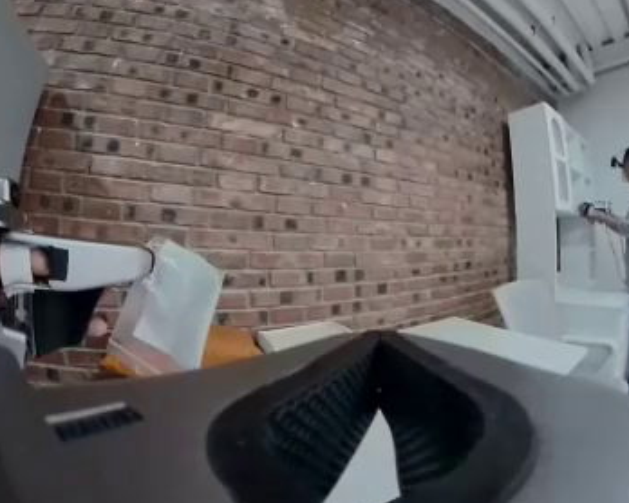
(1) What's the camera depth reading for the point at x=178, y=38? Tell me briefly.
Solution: 27.4 inches, roughly.
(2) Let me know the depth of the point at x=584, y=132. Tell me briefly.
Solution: Depth: 61.5 inches.
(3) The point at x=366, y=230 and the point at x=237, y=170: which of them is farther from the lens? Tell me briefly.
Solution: I'd go with the point at x=366, y=230.
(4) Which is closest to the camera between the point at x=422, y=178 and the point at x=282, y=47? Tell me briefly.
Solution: The closer one is the point at x=282, y=47.
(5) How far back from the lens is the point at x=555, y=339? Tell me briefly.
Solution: Maybe 39.5 inches.
